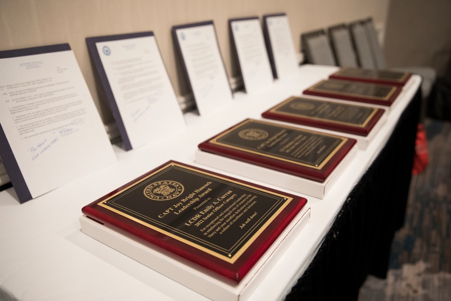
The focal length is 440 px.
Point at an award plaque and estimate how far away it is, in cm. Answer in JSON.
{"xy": [199, 216], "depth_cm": 69.9}
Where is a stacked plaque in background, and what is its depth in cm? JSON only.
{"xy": [279, 155], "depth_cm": 86.8}
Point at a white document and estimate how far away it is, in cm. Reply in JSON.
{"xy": [140, 90], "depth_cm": 101.8}
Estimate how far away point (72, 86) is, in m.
0.893
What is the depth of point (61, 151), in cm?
86.2
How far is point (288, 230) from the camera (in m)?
0.691
